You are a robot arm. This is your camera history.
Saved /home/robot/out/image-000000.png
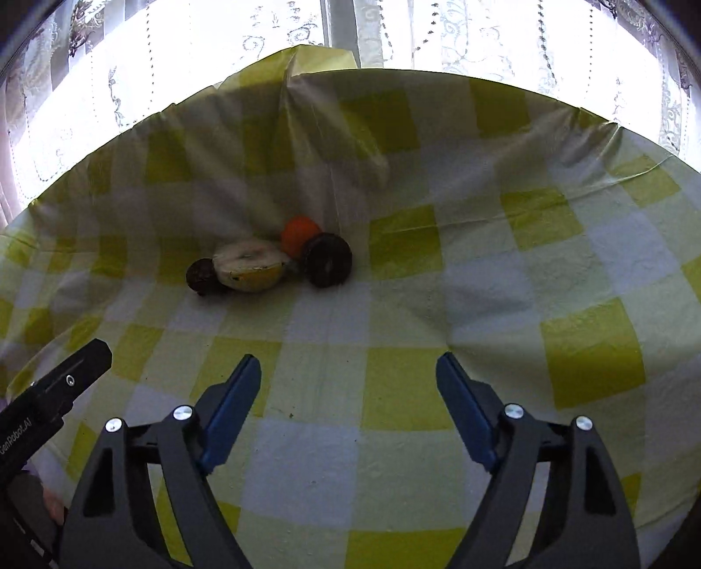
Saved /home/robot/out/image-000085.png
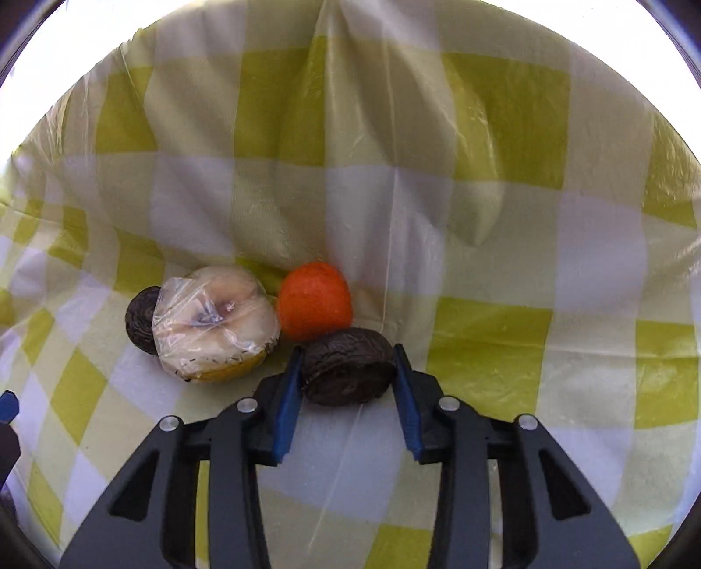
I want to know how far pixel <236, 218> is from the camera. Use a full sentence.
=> Pixel <236, 218> has a depth from the camera of 12.6 cm.
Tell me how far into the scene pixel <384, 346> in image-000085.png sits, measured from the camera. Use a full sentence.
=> Pixel <384, 346> in image-000085.png sits 9.9 cm from the camera.
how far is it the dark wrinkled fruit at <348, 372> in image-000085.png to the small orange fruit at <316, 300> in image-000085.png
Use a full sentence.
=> Measured in 3D, the distance from the dark wrinkled fruit at <348, 372> in image-000085.png to the small orange fruit at <316, 300> in image-000085.png is 3.1 cm.
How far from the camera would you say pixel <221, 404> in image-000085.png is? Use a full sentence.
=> The distance between the lens and pixel <221, 404> in image-000085.png is 11.3 cm.
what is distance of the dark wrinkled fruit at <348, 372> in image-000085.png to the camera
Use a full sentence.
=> The range from the camera to the dark wrinkled fruit at <348, 372> in image-000085.png is 9.4 cm.
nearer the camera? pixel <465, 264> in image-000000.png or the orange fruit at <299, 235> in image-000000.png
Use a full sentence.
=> Of the orange fruit at <299, 235> in image-000000.png and pixel <465, 264> in image-000000.png, the one nearer the lens is pixel <465, 264> in image-000000.png.
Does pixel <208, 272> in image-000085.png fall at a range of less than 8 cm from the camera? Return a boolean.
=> False
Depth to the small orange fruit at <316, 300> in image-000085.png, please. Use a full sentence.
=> Measured from the camera, the small orange fruit at <316, 300> in image-000085.png is 10.7 cm away.
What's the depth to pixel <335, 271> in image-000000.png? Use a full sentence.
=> The distance between the camera and pixel <335, 271> in image-000000.png comes out to 20.4 cm.
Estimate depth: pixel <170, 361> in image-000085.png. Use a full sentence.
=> Looking through the camera, pixel <170, 361> in image-000085.png is about 9.0 cm away.
